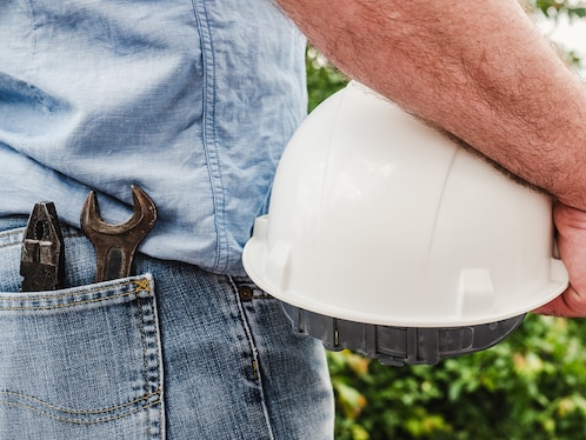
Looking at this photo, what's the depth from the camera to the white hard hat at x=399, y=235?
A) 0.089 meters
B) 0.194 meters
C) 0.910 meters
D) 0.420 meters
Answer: C
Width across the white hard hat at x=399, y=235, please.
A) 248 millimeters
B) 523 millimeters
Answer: A
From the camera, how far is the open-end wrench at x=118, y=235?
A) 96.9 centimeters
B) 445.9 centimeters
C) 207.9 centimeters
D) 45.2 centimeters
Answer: A
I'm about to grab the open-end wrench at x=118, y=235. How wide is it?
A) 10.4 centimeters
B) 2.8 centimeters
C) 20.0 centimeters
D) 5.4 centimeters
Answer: D
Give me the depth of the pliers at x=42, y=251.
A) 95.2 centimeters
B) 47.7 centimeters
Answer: A
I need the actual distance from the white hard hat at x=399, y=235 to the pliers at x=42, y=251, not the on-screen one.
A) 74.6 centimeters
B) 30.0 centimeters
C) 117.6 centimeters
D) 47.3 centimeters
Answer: B
